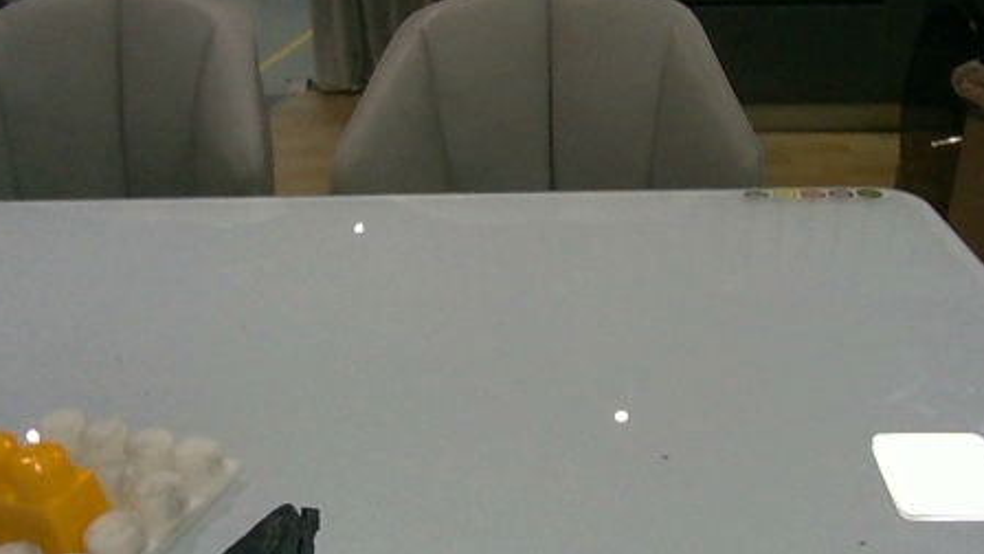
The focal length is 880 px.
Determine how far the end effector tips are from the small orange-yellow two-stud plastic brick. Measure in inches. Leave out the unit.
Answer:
16.4
